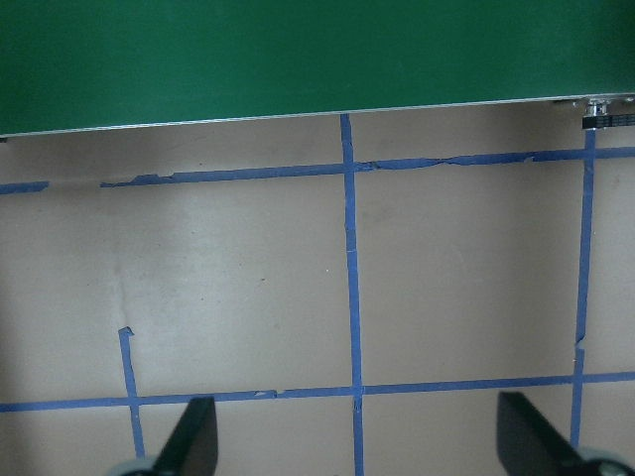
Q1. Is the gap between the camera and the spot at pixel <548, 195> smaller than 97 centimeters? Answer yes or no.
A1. Yes.

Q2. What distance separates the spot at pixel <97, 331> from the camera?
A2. 49.2 centimeters.

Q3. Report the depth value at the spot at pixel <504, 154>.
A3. 45.5 centimeters.

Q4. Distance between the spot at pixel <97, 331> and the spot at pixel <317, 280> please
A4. 24.3 centimeters.

